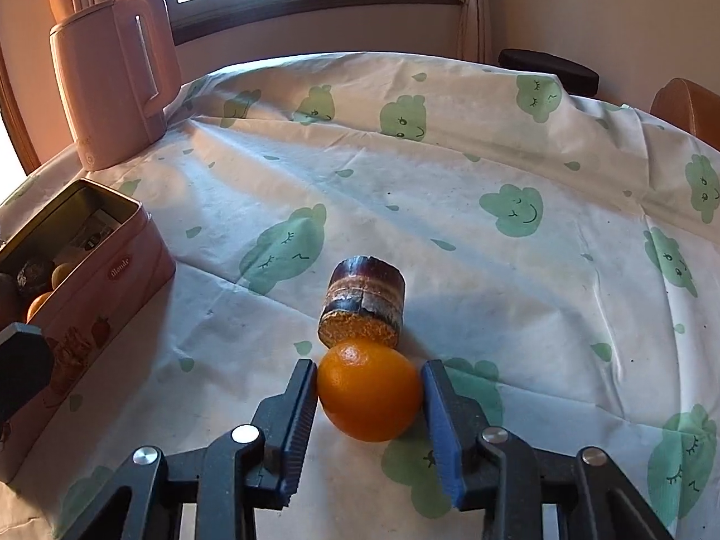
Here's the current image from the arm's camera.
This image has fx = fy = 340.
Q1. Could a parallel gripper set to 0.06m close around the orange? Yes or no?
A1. yes

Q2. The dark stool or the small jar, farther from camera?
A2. dark stool

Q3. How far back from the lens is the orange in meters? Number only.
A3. 0.104

